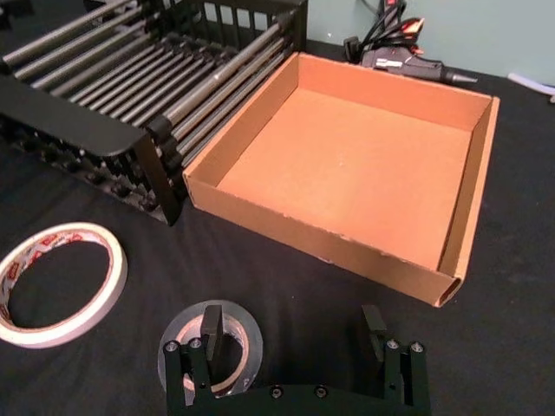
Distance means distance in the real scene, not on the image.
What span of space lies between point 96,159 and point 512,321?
33.2 centimetres

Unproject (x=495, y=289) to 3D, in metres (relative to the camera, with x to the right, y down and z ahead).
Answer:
(0.148, 0.052, 0.232)

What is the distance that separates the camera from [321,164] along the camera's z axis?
31.2cm

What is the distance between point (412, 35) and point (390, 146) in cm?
13.7

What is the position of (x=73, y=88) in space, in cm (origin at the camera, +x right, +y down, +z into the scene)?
(-22.6, -13.6, 37.0)

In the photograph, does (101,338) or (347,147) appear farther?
(347,147)

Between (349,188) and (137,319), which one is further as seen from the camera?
(349,188)

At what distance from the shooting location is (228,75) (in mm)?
279

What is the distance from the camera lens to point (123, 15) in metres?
0.39

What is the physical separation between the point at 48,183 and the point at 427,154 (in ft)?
1.15

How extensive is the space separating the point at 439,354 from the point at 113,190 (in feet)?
0.89

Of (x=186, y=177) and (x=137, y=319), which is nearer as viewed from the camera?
(x=137, y=319)

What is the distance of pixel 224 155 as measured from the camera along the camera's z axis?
29.4 centimetres

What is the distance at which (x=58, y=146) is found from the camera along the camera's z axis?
302mm

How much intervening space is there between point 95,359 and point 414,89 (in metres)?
0.34

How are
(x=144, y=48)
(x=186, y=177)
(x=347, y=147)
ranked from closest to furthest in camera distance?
(x=186, y=177)
(x=347, y=147)
(x=144, y=48)

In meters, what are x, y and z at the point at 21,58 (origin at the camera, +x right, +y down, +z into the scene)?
(-0.242, -0.145, 0.317)

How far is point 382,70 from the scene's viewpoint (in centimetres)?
37.8

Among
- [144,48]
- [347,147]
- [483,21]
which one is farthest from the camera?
[144,48]

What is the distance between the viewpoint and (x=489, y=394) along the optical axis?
0.632 ft

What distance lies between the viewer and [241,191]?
0.968 feet

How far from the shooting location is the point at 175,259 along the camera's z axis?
25.6 cm

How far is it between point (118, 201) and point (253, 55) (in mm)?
182
